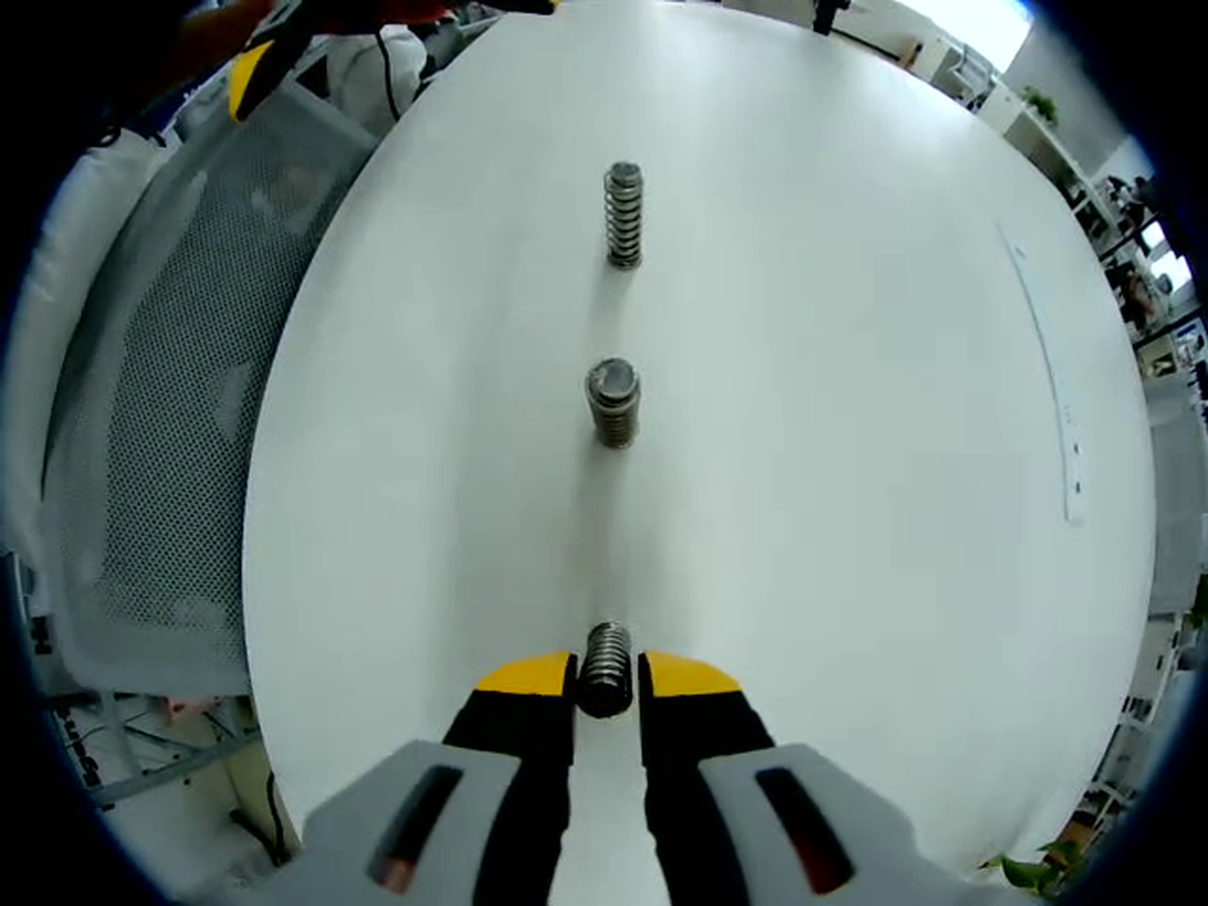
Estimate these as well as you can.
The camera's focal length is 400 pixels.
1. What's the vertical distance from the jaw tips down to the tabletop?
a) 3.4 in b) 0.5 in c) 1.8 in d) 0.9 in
d) 0.9 in
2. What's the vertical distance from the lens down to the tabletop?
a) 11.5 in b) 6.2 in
b) 6.2 in
